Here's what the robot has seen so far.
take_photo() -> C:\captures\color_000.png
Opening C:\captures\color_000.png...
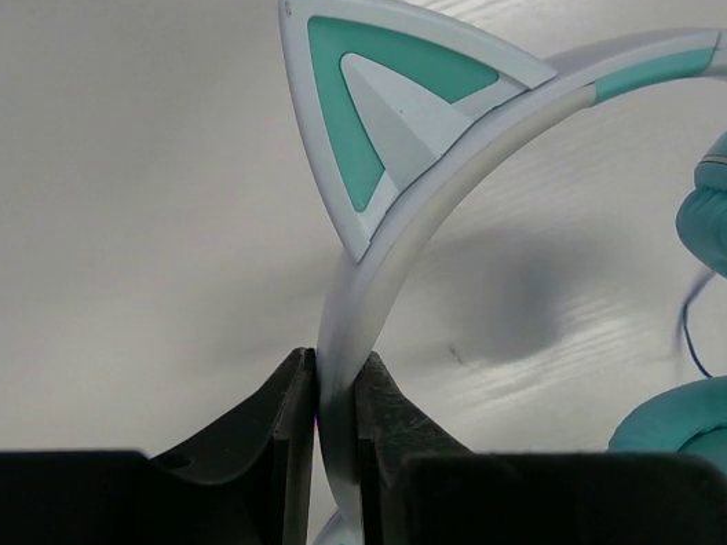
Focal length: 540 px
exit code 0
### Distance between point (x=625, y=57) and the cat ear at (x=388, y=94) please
~1.8 inches

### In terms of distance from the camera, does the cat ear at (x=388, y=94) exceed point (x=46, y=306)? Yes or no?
no

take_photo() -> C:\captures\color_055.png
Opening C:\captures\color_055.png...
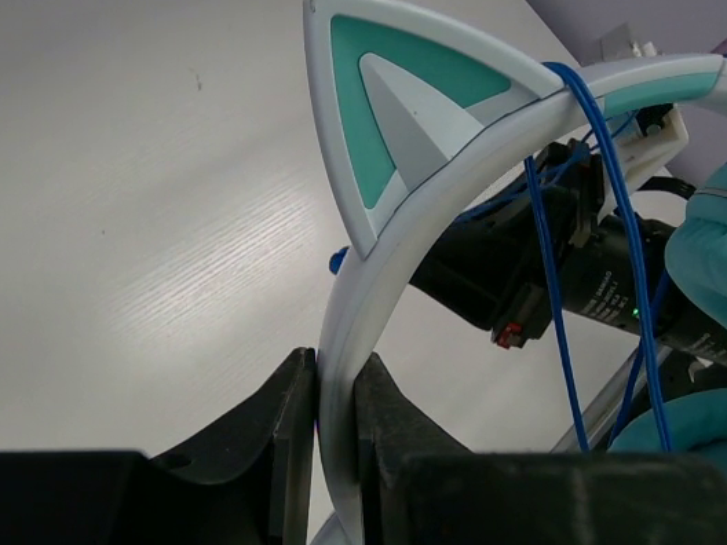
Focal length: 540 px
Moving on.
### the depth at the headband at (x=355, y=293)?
~4.6 inches

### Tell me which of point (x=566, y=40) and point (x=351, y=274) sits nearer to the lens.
point (x=351, y=274)

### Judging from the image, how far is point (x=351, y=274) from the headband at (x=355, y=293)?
~0.2 inches

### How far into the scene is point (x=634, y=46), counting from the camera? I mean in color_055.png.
~9.5 inches

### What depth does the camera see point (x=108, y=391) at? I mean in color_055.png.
~16.8 inches

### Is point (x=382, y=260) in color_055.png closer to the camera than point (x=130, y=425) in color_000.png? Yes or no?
yes

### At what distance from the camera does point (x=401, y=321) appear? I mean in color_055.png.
~20.9 inches

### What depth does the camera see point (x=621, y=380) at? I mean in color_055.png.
~22.9 inches

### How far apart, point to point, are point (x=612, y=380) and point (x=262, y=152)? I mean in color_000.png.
~8.7 inches

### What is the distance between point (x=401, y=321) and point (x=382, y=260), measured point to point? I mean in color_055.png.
~16.5 inches

